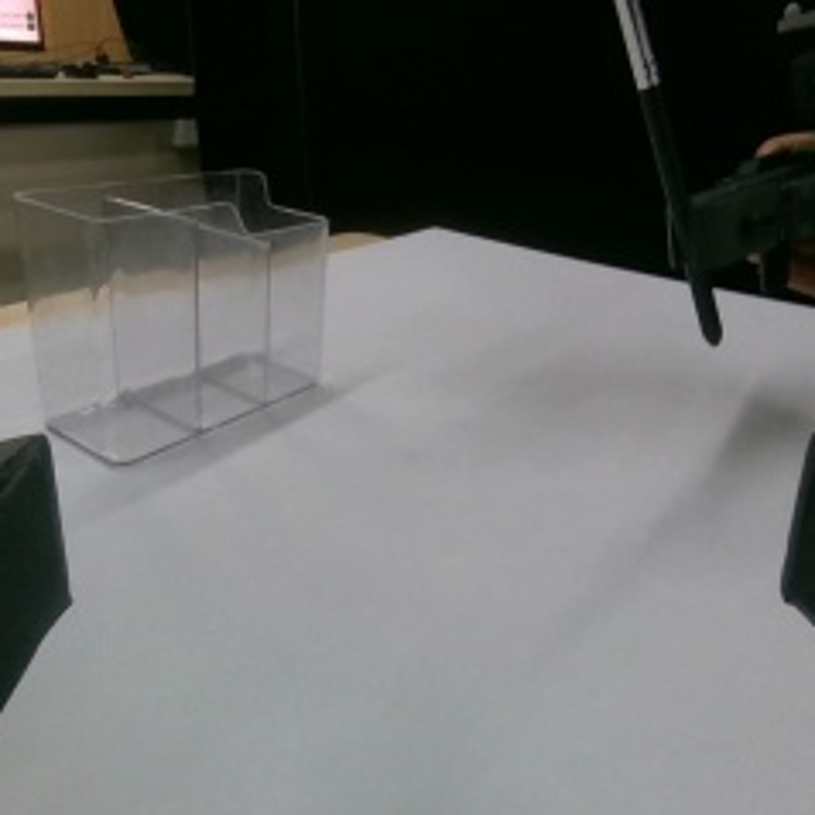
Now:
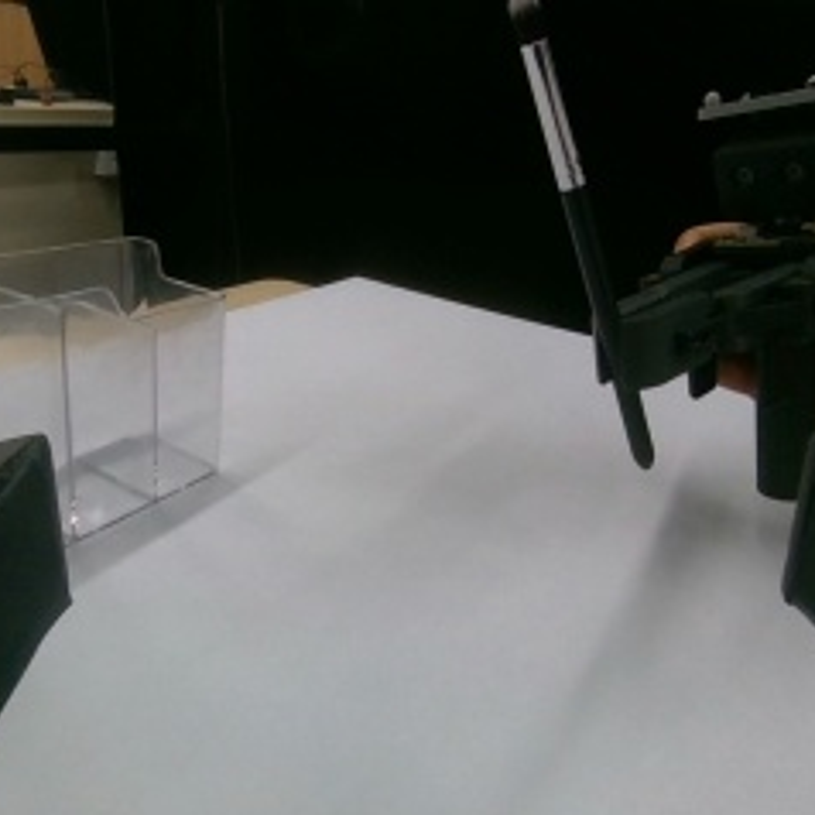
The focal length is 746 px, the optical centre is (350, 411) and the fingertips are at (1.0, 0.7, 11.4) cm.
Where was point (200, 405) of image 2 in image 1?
[303, 328]
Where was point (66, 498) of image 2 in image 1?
[192, 399]
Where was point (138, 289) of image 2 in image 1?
[248, 219]
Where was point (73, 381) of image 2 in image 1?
[202, 295]
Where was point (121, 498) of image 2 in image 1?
[235, 403]
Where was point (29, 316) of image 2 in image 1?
[169, 229]
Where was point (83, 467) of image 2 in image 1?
[203, 378]
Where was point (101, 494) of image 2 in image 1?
[217, 400]
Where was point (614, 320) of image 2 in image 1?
[685, 206]
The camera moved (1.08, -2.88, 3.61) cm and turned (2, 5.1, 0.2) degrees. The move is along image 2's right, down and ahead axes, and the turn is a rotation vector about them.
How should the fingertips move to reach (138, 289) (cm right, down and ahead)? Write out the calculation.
In image 1: (248, 219)
Lens distortion: small
Without the rotation = (248, 219) rotated by (-2, -5.1, -0.2) degrees = (180, 244)
Shift in y = 244 - 289 = -45 px
Pixels from centre = 244 - 411 = -167 px
Depth = (focal length * move down - pixels from centre * move ahead) / shift = (746 * (-2.88) - (-167) * 3.61) / (-45) = (-2148.48 - (-602.87)) / (-45) = -1545.61 / (-45) = 34.3 cm
Right of the camera = (x - centre x) * depth / focal length = (138 - 350) * 34.3 / 746 = -9.7 cm
Down from the camera = (y - centre y) * depth / focal length = (289 - 411) * 34.3 / 746 = -5.6 cm
Offset = (right, down, depth) - fingertips = (-9.7, -5.6, 34.3) - (1.0, 0.7, 11.4) = (-10.7, -6.3, 22.9) cm
If I closed now, would that point be between the fingertips? no
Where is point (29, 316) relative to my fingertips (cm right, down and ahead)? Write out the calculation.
In image 1: (169, 229)
Lens distortion: small
Without the rotation = (169, 229) rotated by (-2, -5.1, -0.2) degrees = (98, 253)
Shift in x = 98 - 29 = 69 px
Pixels from centre = 98 - 350 = -252 px
Depth = (focal length * move right - pixels from centre * move ahead) / shift = (746 * 1.08 - (-252) * 3.61) / 69 = (805.68 - (-909.72)) / 69 = 1715.4 / 69 = 24.9 cm
Right of the camera = (x - centre x) * depth / focal length = (29 - 350) * 24.9 / 746 = -10.7 cm
Down from the camera = (y - centre y) * depth / focal length = (316 - 411) * 24.9 / 746 = -3.2 cm
Offset = (right, down, depth) - fingertips = (-10.7, -3.2, 24.9) - (1.0, 0.7, 11.4) = (-11.7, -3.9, 13.5) cm
If I closed now, would that point be between the fingertips? no
